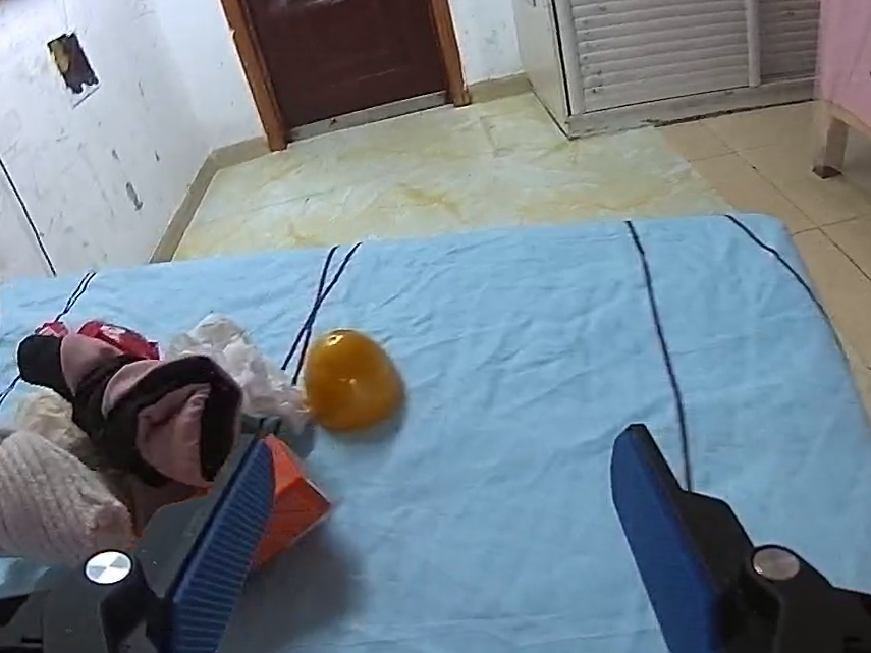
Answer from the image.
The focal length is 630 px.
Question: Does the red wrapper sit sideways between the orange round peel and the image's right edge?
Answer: no

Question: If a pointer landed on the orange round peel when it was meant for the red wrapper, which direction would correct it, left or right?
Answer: left

